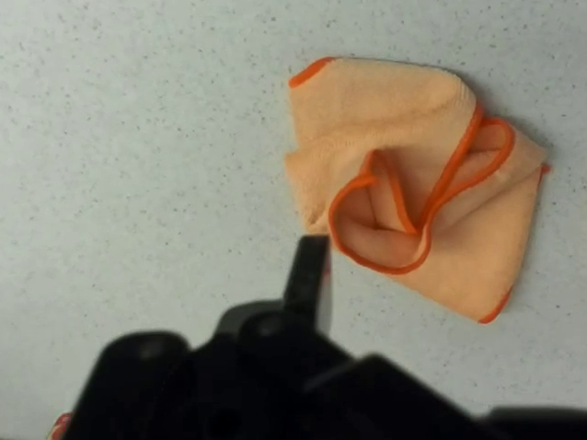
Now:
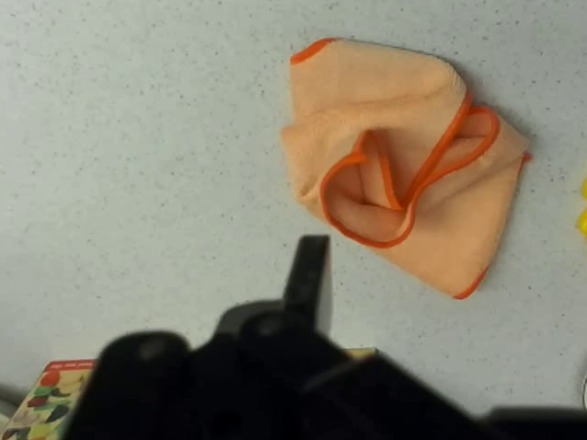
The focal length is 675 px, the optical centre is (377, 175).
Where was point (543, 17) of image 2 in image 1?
[551, 19]
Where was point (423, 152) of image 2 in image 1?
[435, 170]
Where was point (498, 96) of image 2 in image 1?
[510, 106]
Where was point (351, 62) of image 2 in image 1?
[352, 80]
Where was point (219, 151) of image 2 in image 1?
[222, 183]
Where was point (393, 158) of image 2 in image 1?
[404, 178]
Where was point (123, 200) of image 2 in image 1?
[126, 241]
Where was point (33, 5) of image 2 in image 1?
[20, 44]
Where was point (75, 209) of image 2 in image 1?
[77, 254]
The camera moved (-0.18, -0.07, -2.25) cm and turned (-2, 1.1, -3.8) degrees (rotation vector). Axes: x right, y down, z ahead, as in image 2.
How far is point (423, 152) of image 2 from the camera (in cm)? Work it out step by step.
Match in image 1: (435, 170)
Lens distortion: small
With the camera's turn undone = (435, 170) rotated by (2, -1.1, 3.8) degrees = (423, 150)
Shift in y = 150 - 152 = -2 px, too small to triangulate
Depth ~ 41.6 cm
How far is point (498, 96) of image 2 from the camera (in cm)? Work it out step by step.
Match in image 1: (510, 106)
Lens distortion: small
With the camera's turn undone = (510, 106) rotated by (2, -1.1, 3.8) degrees = (502, 91)
Shift in y = 91 - 96 = -5 px, too small to triangulate
Depth ~ 42.6 cm
